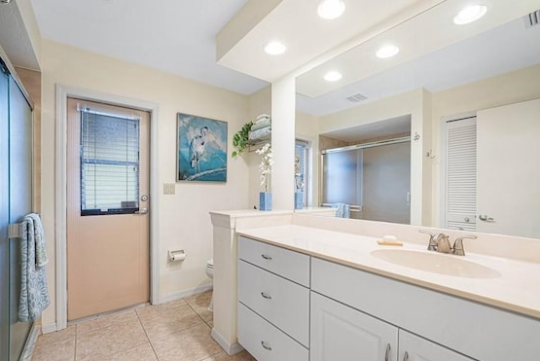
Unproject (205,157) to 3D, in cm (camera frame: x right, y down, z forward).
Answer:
(-70, -25, 273)

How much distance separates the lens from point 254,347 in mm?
1439

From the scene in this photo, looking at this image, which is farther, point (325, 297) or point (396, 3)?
point (396, 3)

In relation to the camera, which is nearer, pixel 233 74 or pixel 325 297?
pixel 325 297

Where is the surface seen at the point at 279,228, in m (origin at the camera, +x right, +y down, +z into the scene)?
(0.08, 0.36, 1.82)

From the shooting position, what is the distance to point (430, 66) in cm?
132

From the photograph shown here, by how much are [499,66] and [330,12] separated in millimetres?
876

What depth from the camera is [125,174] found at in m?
2.35

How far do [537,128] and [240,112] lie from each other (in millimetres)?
2610

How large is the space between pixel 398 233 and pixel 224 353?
4.60ft

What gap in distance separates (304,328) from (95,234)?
79.9 inches

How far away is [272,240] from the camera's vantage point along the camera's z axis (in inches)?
52.5

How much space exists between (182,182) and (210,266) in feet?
2.99

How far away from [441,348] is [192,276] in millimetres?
2415

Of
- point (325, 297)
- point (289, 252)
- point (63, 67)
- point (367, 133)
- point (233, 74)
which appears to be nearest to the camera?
point (325, 297)

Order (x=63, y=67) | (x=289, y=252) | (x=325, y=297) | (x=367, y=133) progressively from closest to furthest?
(x=325, y=297), (x=289, y=252), (x=367, y=133), (x=63, y=67)

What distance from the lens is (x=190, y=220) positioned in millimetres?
2630

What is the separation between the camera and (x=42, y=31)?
6.35ft

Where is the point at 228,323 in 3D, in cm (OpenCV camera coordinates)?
(-29, 99, 166)

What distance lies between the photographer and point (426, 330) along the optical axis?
718 millimetres

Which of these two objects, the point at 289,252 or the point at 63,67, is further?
the point at 63,67

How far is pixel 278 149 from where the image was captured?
7.25 ft

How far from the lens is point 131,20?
1.82 m
